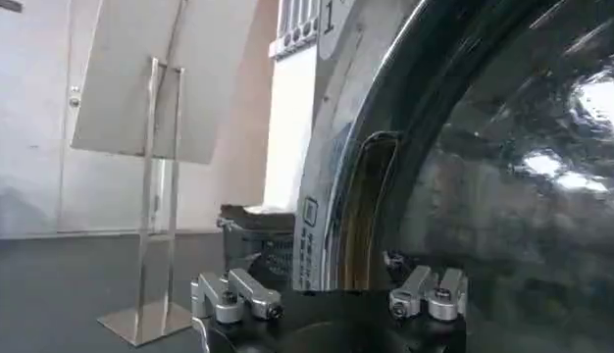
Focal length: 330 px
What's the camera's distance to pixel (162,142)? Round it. 128 cm.
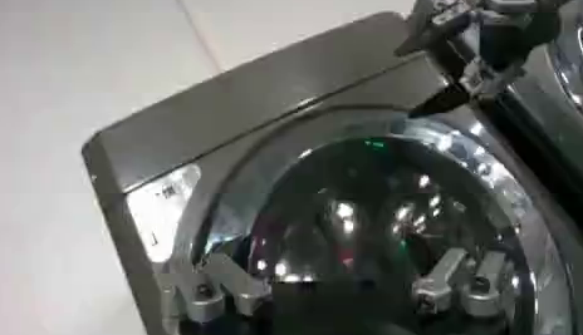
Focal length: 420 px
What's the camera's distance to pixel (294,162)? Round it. 67 cm.
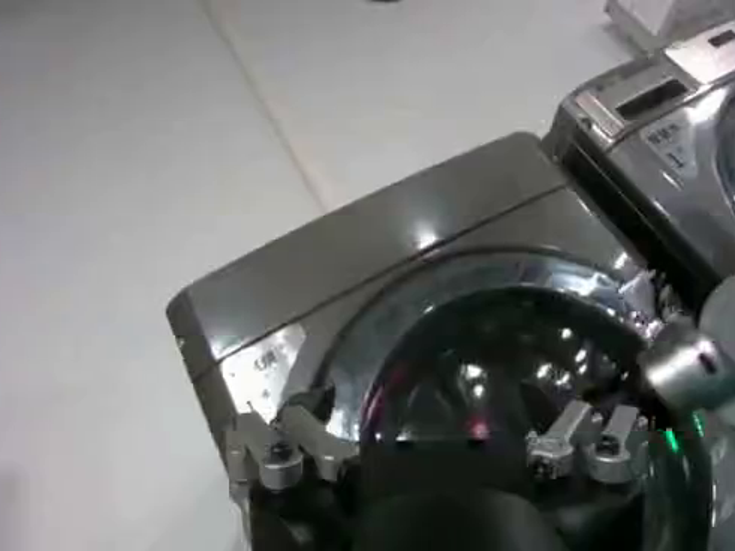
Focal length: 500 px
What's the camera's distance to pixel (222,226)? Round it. 176 cm.
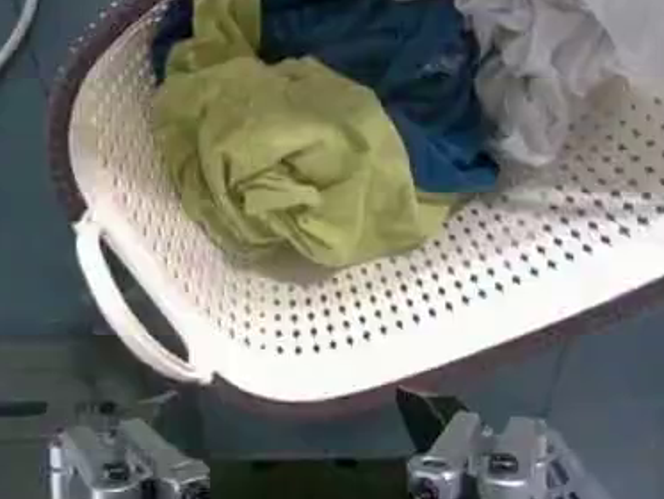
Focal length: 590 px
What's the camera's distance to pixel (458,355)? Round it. 44 cm.
